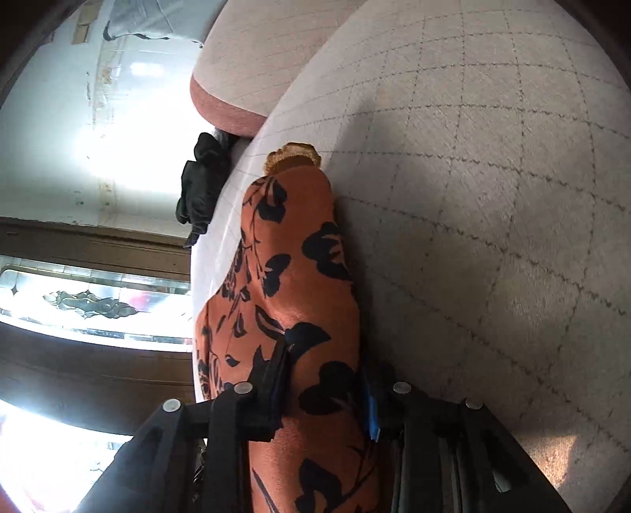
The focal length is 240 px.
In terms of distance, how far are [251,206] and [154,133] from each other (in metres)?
0.924

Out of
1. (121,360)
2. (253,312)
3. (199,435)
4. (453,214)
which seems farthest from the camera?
(121,360)

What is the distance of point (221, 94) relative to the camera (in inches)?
13.33

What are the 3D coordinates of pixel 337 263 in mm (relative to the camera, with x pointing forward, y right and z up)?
(113, 8, 5)

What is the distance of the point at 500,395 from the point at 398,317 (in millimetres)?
59

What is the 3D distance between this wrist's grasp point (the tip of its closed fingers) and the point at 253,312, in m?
0.049

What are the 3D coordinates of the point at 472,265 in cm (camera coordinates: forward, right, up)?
(7.9, 5.8, 0.3)

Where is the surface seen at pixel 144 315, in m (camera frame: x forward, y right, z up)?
(0.970, -0.868, -0.212)

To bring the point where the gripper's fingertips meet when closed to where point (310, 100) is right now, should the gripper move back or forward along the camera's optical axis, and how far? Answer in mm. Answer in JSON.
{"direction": "forward", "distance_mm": 93}

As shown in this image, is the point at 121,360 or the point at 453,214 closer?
the point at 453,214

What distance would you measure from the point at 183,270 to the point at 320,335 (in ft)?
4.177

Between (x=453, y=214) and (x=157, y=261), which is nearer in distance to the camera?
(x=453, y=214)

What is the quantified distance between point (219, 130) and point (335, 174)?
1.549ft

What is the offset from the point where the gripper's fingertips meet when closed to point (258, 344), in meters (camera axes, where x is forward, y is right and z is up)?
(0.009, -0.037, -0.006)

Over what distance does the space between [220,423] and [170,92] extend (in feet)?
2.982

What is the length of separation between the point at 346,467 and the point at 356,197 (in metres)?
0.140

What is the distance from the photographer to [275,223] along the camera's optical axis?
12.2cm

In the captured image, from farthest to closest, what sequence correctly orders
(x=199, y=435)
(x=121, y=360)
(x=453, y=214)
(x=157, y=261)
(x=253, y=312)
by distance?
(x=157, y=261)
(x=121, y=360)
(x=253, y=312)
(x=453, y=214)
(x=199, y=435)

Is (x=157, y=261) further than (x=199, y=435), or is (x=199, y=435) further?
(x=157, y=261)

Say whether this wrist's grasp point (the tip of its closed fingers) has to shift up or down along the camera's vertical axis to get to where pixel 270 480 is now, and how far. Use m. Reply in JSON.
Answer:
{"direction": "down", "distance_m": 0.046}

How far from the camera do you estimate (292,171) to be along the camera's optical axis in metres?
0.129

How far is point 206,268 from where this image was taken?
1.719 feet

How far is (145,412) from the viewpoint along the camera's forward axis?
782 mm

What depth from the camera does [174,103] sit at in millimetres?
563

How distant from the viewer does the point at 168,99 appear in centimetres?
53.6

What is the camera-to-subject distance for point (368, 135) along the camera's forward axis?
0.138 metres

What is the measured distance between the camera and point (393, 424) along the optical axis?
0.209ft
